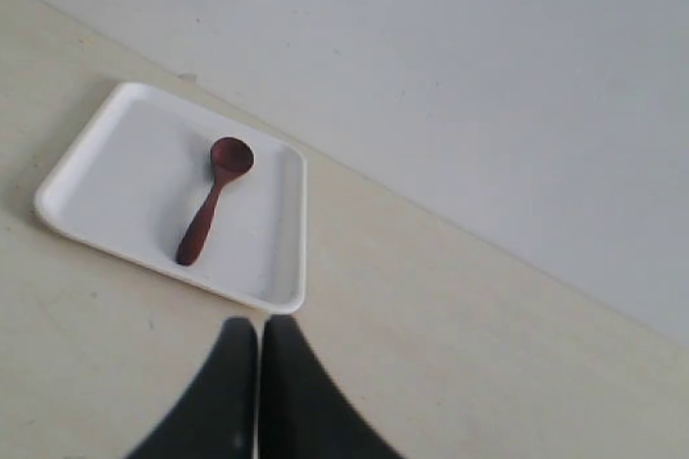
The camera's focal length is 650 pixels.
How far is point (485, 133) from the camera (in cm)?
63.7
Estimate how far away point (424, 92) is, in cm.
63.8
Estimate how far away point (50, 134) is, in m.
0.513
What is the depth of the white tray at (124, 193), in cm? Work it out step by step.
True size ~ 19.4 cm
Edges: (71, 147), (304, 237)
Size in the image = sqrt((304 - 71)**2 + (237 - 147)**2) = 250 px
Distance = focal length * true size / size in the image = 650 * 19.4 / 250 = 50.4 cm
